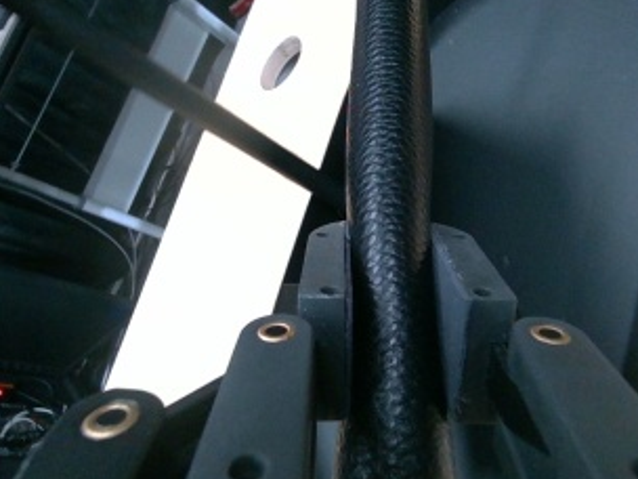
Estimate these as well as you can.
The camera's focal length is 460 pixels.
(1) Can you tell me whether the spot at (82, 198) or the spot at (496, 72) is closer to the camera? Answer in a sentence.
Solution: Measured from the camera, the closer of the spot at (82, 198) and the spot at (496, 72) is the spot at (496, 72).
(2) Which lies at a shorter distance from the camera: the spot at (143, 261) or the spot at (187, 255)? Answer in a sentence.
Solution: Of the spot at (143, 261) and the spot at (187, 255), the shallower in depth is the spot at (187, 255).
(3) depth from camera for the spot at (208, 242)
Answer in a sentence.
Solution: In this image, the depth of the spot at (208, 242) is roughly 349 millimeters.
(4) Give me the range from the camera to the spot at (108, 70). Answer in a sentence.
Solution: The estimated depth of the spot at (108, 70) from the camera is 158 millimeters.
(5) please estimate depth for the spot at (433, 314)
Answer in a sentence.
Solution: The camera is separated from the spot at (433, 314) by 91 millimeters.
